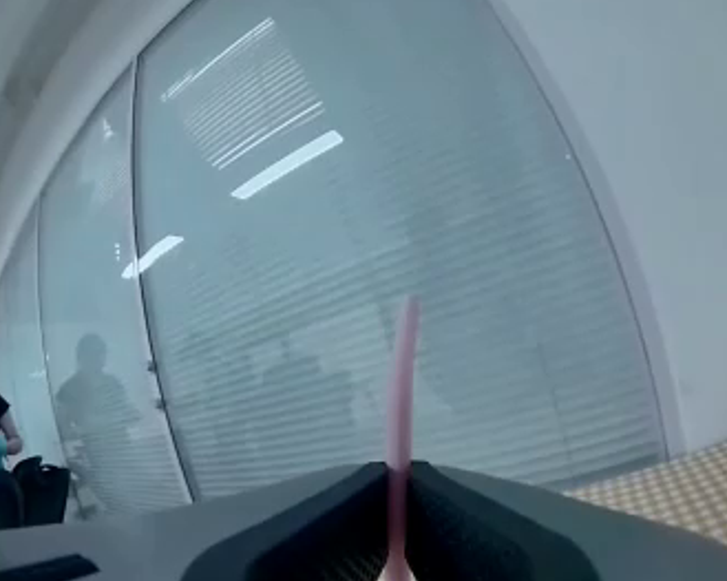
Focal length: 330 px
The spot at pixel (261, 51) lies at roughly 74 centimeters from the camera.
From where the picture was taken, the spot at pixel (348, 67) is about 62 centimeters away.
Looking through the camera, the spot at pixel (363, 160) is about 60 centimeters away.
